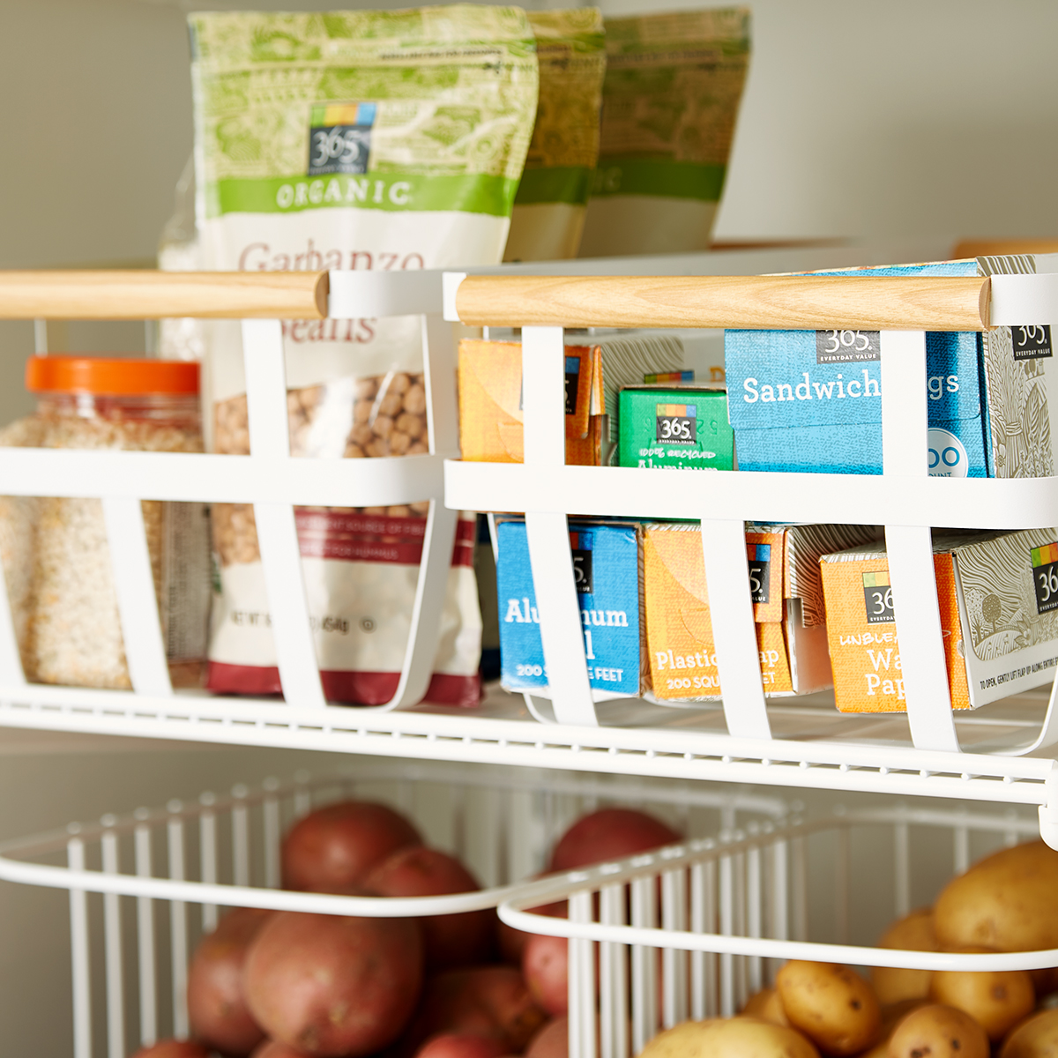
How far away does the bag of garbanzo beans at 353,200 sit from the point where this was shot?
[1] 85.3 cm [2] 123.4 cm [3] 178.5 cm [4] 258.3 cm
[1] 85.3 cm
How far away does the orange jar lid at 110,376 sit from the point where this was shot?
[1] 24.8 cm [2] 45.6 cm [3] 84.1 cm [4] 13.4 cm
[3] 84.1 cm
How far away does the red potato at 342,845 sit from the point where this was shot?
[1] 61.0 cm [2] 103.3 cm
[2] 103.3 cm
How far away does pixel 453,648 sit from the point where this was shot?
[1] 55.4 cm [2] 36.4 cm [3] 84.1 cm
[3] 84.1 cm
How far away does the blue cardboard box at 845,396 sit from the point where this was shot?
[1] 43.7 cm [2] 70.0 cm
[2] 70.0 cm
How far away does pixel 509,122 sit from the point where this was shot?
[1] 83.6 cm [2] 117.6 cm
[1] 83.6 cm
